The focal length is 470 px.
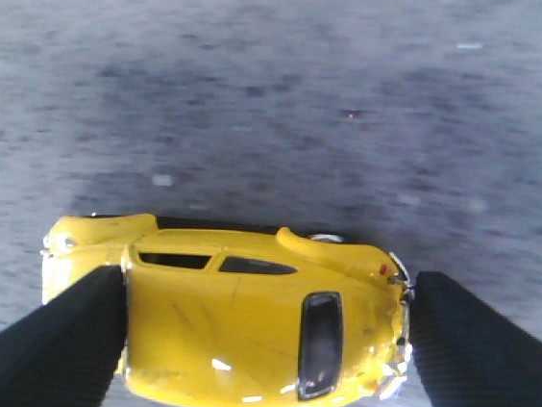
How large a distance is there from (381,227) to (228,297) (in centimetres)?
6.0

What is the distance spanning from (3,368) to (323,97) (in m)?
0.105

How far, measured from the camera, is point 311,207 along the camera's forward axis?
147 millimetres

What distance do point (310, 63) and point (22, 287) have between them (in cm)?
12.4

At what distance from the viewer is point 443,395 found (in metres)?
0.100

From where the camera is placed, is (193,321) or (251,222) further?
(251,222)

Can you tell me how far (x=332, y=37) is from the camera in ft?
0.450

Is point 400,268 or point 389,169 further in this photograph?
point 389,169

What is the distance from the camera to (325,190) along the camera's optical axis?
0.476ft

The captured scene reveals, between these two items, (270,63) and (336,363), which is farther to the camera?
(270,63)

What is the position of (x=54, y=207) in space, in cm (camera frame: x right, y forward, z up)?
(-7.4, 16.2, -0.1)

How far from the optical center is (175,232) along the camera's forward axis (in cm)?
12.7

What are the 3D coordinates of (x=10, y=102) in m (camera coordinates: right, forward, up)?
(-0.087, 0.159, 0.034)

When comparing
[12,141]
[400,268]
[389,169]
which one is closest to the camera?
[400,268]

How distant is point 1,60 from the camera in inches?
6.18

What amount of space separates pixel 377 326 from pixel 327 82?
71 millimetres

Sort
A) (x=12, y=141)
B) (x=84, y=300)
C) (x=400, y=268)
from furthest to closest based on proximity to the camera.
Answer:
(x=12, y=141), (x=400, y=268), (x=84, y=300)

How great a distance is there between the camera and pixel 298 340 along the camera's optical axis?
0.337 ft

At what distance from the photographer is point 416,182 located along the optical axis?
0.140 meters

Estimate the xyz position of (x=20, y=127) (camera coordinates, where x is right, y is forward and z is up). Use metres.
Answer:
(-0.084, 0.160, 0.026)

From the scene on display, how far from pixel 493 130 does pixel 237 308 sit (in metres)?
0.088

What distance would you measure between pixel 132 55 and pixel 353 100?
0.232 ft

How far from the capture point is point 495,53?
0.426 feet
